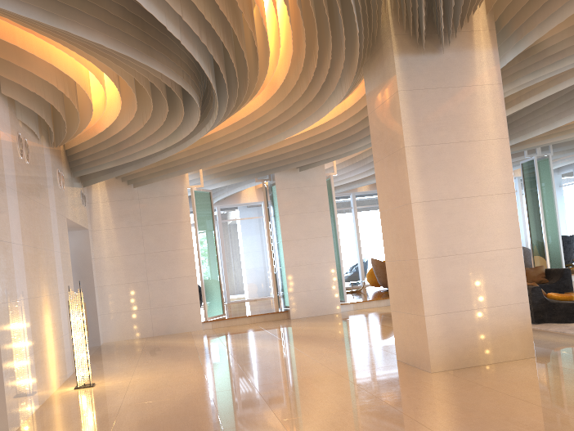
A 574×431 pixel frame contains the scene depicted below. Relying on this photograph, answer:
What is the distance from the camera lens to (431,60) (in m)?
8.11

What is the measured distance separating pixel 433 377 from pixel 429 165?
2.31 m

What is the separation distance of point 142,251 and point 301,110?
708 cm

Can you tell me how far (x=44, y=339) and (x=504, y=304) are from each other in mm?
5845

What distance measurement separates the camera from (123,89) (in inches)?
460

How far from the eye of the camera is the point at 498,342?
26.1ft

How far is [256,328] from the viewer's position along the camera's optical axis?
1596cm

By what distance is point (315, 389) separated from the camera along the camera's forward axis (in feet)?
25.2

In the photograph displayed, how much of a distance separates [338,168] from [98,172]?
720 centimetres

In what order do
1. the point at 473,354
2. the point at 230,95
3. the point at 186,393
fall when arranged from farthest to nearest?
1. the point at 230,95
2. the point at 186,393
3. the point at 473,354

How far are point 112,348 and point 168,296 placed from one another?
91.6 inches

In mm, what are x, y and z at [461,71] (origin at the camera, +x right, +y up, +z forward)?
(1969, 1621, 8149)

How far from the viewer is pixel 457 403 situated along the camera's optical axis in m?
6.19

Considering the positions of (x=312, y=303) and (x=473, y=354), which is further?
(x=312, y=303)

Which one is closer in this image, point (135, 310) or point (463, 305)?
point (463, 305)

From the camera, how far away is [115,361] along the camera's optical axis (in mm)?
12622

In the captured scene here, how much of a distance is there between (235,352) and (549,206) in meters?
11.0

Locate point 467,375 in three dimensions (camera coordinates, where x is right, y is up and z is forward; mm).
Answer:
(1873, -1665, 7416)

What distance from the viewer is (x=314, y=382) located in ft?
26.7

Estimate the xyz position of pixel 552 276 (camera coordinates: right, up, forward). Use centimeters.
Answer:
(561, -128, 1508)

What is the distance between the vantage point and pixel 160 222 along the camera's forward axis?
17261 mm

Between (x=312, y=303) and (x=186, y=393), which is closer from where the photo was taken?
(x=186, y=393)

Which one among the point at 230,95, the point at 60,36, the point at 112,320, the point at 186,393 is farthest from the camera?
the point at 112,320
